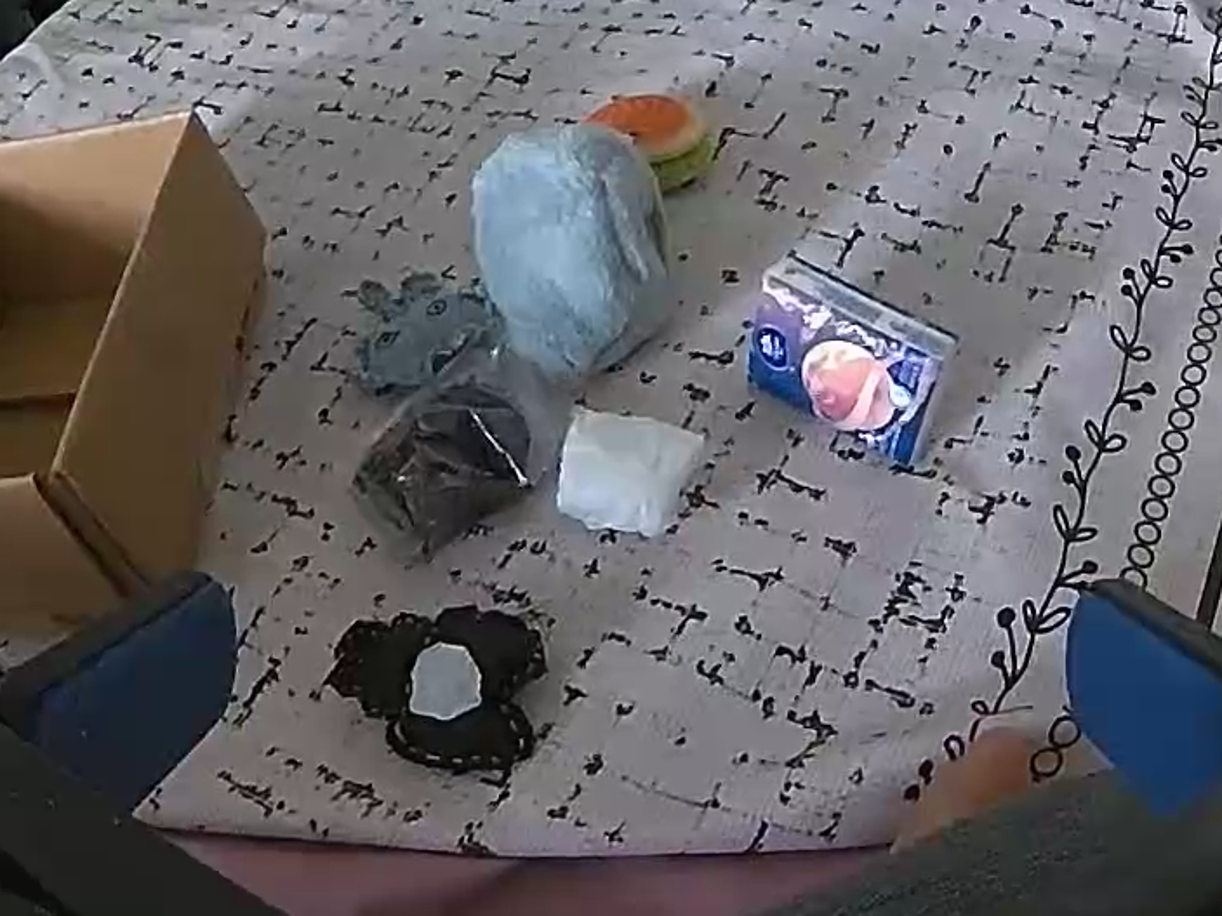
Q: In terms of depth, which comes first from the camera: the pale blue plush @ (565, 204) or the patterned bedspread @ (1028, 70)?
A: pale blue plush
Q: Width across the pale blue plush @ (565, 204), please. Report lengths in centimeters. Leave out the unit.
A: 7.2
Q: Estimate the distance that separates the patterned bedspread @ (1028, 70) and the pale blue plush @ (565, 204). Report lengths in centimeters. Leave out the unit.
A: 27.7
